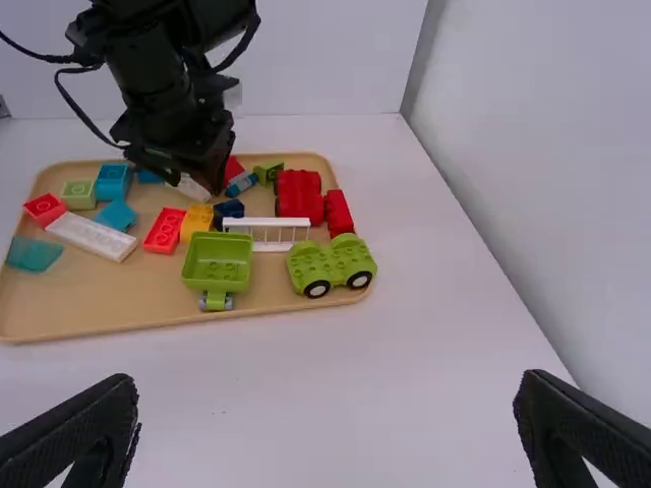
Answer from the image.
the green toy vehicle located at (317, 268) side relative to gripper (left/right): left
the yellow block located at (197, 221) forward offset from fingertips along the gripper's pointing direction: 35.5 cm
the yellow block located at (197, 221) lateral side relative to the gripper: left
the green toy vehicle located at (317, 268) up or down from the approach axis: down
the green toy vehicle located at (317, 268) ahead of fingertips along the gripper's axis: 30.7 cm
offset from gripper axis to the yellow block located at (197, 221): 15.0 cm left / 9.8 cm down
